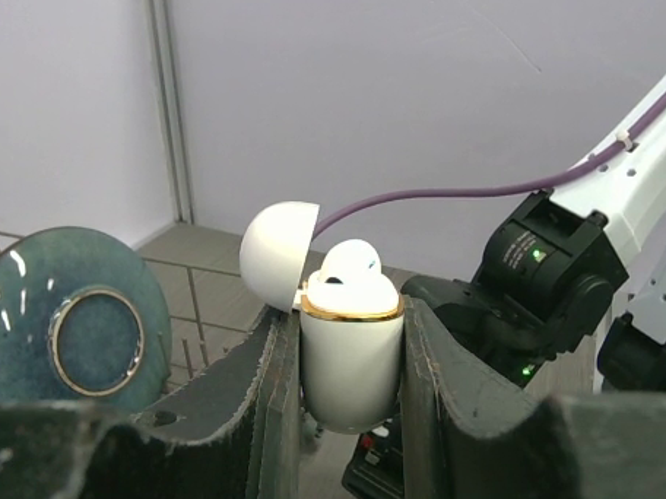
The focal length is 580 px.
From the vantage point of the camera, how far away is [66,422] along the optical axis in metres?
0.035

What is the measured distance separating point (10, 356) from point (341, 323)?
42.0cm

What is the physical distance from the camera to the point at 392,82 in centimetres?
81.1

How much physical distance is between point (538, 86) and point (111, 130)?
628 millimetres

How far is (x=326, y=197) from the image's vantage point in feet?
3.074

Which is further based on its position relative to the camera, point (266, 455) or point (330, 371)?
point (330, 371)

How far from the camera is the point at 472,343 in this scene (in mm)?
356

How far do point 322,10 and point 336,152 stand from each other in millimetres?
208

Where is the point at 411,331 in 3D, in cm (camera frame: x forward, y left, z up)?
(11.4, -1.6, -1.6)

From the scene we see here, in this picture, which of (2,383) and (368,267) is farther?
(2,383)

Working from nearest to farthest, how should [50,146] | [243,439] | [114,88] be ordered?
[243,439], [50,146], [114,88]

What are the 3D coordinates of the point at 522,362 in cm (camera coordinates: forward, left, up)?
(36.5, -12.2, -7.3)

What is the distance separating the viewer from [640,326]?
481 mm

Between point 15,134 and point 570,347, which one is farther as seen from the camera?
point 15,134

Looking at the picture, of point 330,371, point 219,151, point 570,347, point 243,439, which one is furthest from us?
point 219,151

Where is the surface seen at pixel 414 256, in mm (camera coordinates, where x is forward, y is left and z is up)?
(911, -130, -10)

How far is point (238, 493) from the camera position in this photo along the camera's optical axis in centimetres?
6.1

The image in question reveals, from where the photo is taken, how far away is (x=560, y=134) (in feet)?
2.441

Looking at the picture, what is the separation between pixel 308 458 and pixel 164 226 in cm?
59.7

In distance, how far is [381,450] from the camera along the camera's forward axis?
391 mm

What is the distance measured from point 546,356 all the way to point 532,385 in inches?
12.00

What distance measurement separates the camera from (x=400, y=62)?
79.4cm

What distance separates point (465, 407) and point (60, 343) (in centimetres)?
46.8
